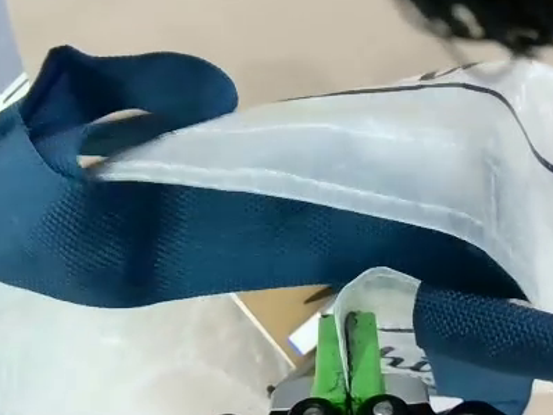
the spot at pixel column 13, row 95/the spot at pixel column 138, row 10 closer to camera = The spot at pixel column 138, row 10.
lens-to-spot at pixel column 386, row 17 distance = 0.37 m.
the spot at pixel column 93, row 29 camera distance = 0.46 m.
the spot at pixel column 253, row 45 depth value = 0.40 m.
the spot at pixel column 304, row 29 distance from lens = 0.39 m.
depth of the spot at pixel column 299, row 28 = 0.39 m.
distance the spot at pixel column 304, row 29 to the spot at pixel column 253, row 45 = 0.05 m.
